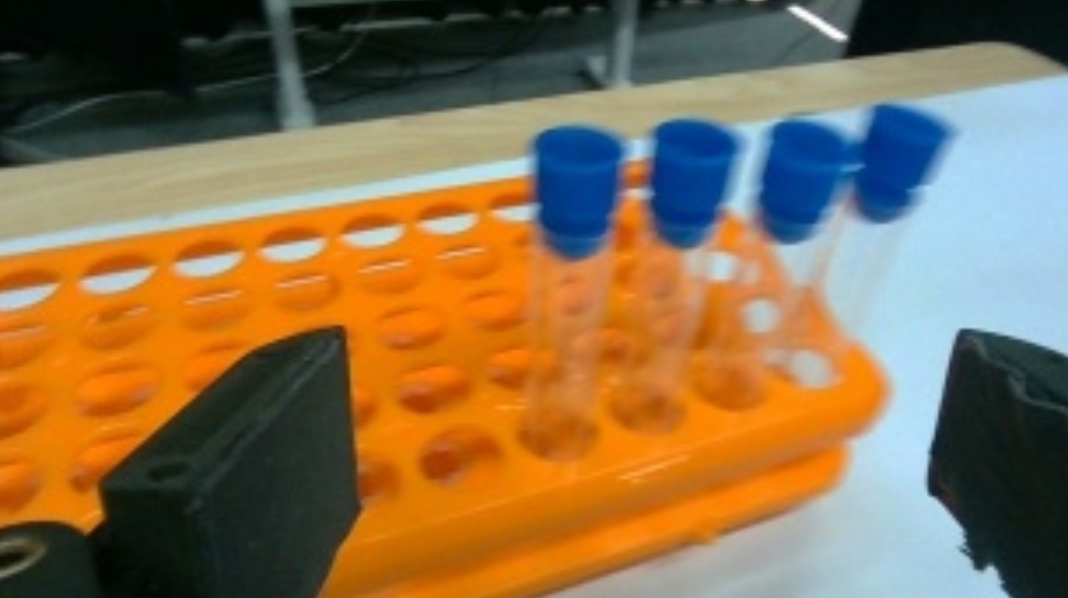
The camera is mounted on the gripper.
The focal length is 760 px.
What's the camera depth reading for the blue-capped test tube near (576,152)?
The range from the camera to the blue-capped test tube near (576,152) is 129 mm.

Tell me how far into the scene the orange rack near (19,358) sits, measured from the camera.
From the viewpoint of this photo, the orange rack near (19,358) is 183 mm away.

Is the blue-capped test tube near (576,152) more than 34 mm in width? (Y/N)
N.

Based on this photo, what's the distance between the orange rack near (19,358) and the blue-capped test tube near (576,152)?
The segment joining the orange rack near (19,358) and the blue-capped test tube near (576,152) has a length of 150 mm.

